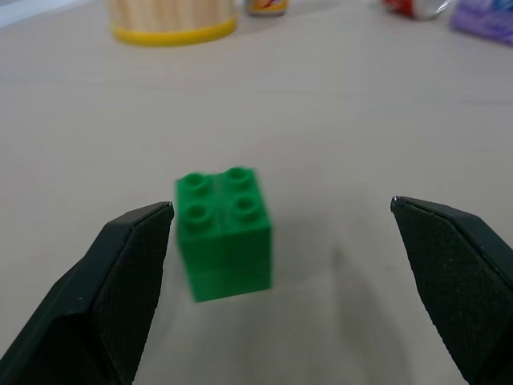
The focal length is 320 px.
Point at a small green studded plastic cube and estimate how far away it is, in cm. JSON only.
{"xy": [224, 233], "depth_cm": 10.6}
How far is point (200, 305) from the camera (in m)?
0.127
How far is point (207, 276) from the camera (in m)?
0.117
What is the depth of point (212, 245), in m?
0.108
